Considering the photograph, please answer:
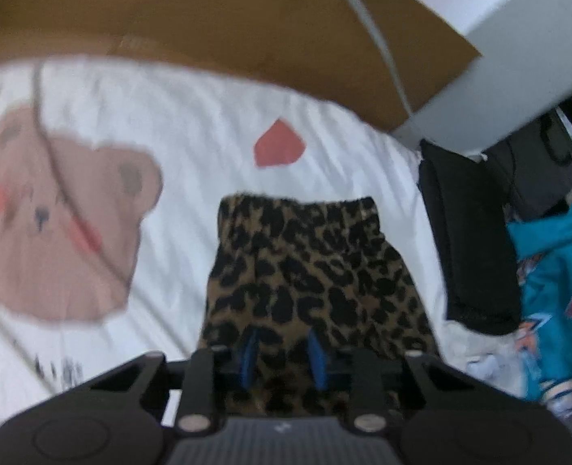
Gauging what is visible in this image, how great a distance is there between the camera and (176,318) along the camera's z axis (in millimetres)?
192

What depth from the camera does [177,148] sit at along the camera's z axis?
0.250 meters

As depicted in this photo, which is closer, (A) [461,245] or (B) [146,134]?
(B) [146,134]

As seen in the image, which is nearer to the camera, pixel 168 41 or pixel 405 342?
pixel 405 342

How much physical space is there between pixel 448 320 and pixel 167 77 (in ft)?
1.380

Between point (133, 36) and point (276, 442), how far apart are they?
1.468ft

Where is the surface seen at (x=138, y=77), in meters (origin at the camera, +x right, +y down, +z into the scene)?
(-0.159, -0.173, 0.266)

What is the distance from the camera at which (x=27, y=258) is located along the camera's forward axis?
0.506 feet

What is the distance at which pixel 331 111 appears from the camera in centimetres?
35.4

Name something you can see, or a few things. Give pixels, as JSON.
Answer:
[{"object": "leopard-print shorts", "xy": [310, 286]}]

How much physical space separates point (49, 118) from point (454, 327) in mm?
489

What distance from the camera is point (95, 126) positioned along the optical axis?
0.222m

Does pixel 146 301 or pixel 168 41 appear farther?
pixel 168 41

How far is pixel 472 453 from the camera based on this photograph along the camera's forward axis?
38 millimetres

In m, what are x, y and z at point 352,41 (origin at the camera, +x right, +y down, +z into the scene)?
(0.094, -0.276, 0.360)

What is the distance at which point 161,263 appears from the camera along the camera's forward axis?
204mm

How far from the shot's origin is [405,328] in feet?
0.827

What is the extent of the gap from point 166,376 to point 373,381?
0.212 ft
